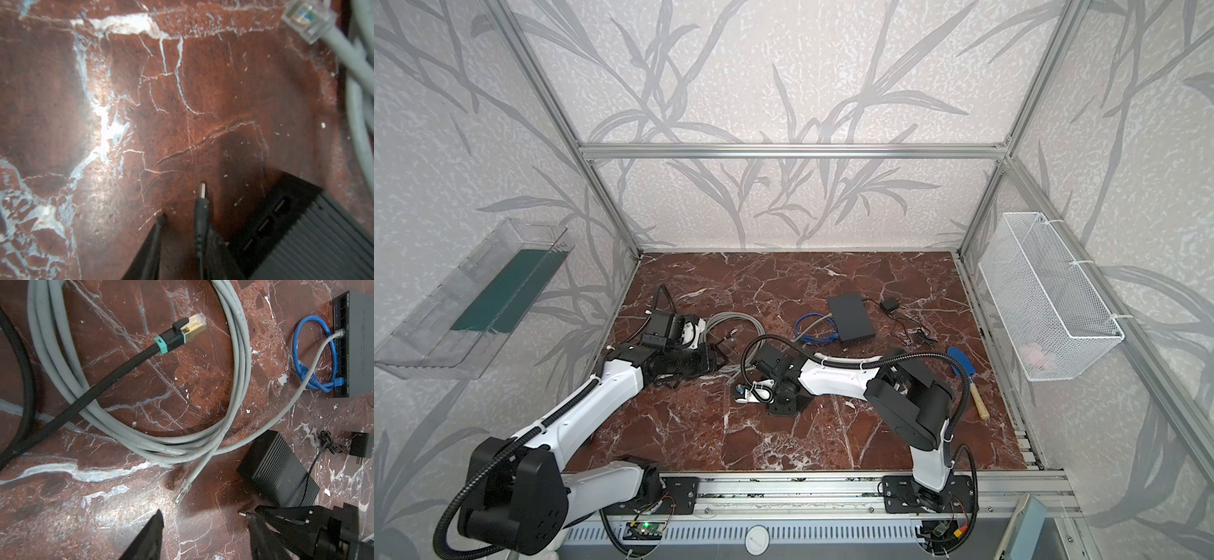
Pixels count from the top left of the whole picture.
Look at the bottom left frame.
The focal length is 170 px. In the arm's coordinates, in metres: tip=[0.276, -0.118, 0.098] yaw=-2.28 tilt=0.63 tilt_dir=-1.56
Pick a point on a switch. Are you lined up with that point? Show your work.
Switch: pixel (278, 471)
Where the gripper would land, going straight down: (161, 476)
Error right in the image ≈ 0.144 m
Error up in the image ≈ -0.010 m, after correcting for the viewing angle (in raw pixels, the point is above the landing spot)
Image right, in the arm's axes = (cos(yaw), sin(yaw)) = (cos(-2.28), sin(-2.28)) = (-0.651, -0.759)
Image up, in the arm's axes = (-sin(yaw), cos(yaw)) = (0.759, -0.651)
Move = error right × image right + error up × image up = 0.144 × (-0.651, -0.759) + (-0.010) × (0.759, -0.651) = (-0.101, -0.103) m
Target = tip + move = (0.276, -0.118) + (-0.101, -0.103) = (0.175, -0.221) m
Distance to move = √((-0.101)² + (-0.103)²) = 0.144 m
Lined up (within 0.02 m)? 0.144 ≥ 0.02, so no
